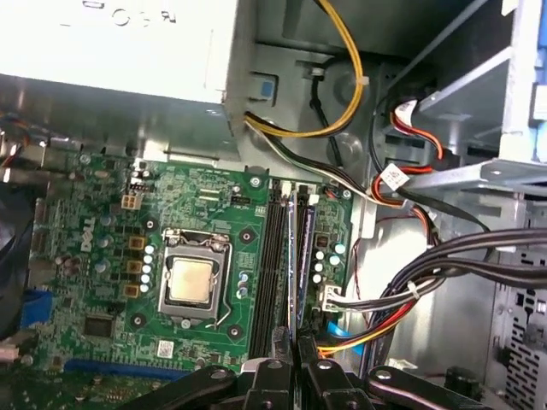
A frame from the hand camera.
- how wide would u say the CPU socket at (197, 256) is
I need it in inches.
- 1.9 inches
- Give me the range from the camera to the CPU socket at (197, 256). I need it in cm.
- 25.7 centimeters
